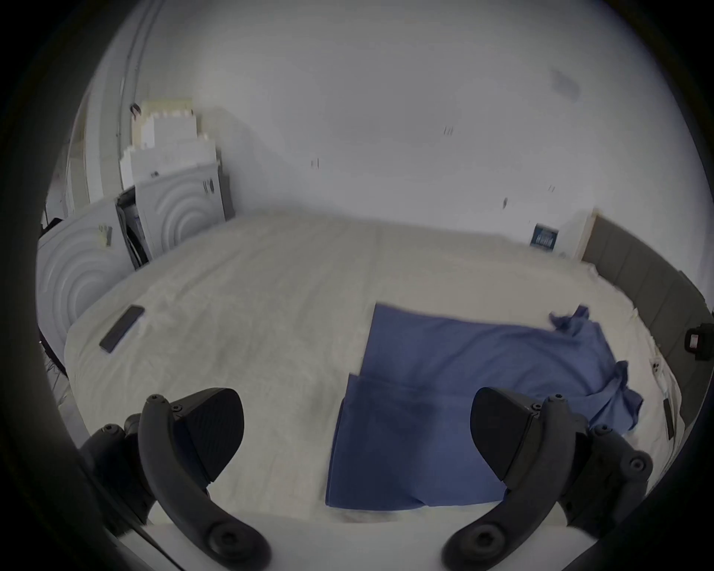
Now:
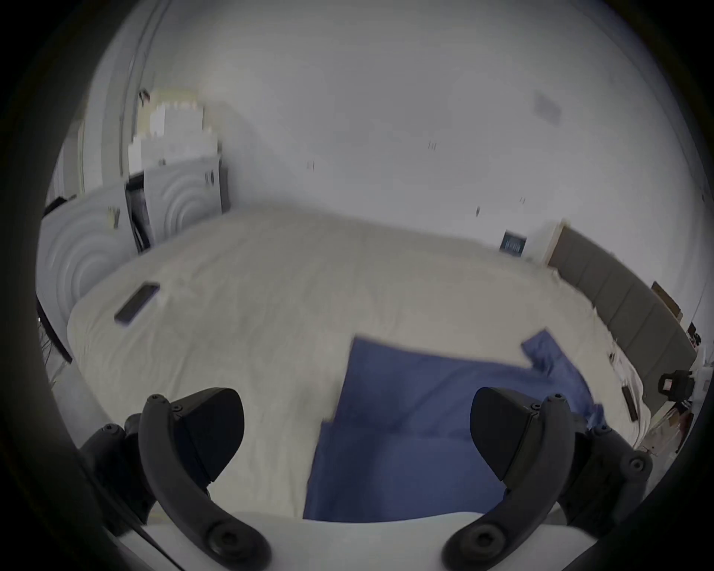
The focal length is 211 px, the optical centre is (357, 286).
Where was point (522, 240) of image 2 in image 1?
[554, 233]
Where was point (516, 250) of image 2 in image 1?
[548, 244]
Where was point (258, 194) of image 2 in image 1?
[262, 200]
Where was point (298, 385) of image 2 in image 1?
[282, 450]
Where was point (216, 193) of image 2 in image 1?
[217, 202]
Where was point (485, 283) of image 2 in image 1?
[523, 287]
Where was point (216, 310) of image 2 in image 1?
[194, 339]
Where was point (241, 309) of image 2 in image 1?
[221, 338]
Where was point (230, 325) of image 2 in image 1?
[205, 359]
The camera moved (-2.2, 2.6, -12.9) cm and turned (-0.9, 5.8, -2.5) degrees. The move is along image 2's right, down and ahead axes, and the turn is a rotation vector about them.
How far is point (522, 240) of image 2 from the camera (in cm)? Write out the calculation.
In image 1: (554, 233)
Lens distortion: too large to triangulate
Depth ≈ 104.5 cm
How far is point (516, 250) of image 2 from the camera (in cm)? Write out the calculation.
In image 1: (548, 244)
Lens distortion: too large to triangulate
Depth ≈ 108.7 cm
